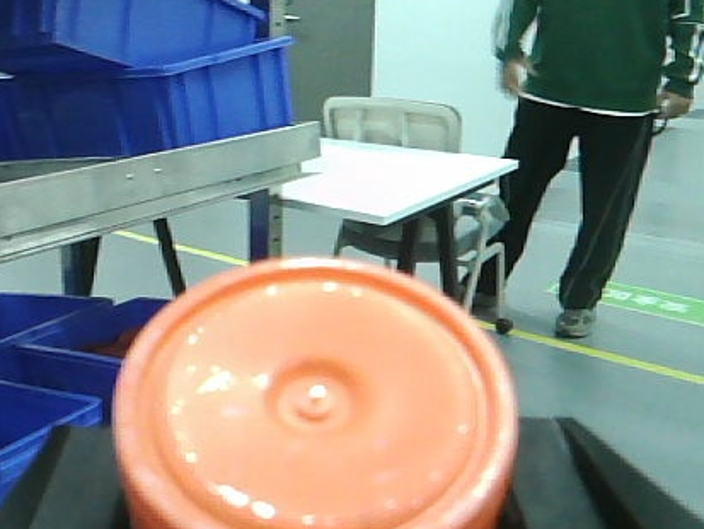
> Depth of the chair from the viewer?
2.87 m
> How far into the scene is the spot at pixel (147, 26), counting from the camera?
1.18 m
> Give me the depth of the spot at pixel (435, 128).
2.78 m
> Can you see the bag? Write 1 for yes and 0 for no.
0
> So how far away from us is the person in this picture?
2.96 m
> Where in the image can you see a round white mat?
No round white mat visible
